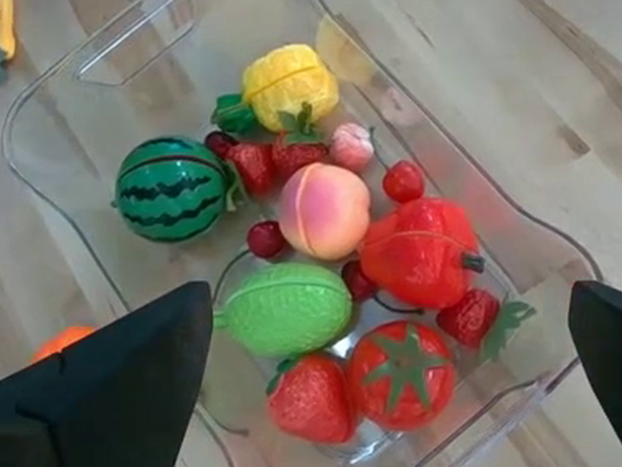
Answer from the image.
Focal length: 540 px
Operator: how far to strafe and how far to raise or lower to aim at the tupperware @ x=126, y=42
Give it in mm. A rough figure will do.
Robot: Left: 175 mm and up: 36 mm.
Operator: What's the camera's distance to the tupperware @ x=126, y=42 in mm? A rough figure will do.
Robot: 384 mm.
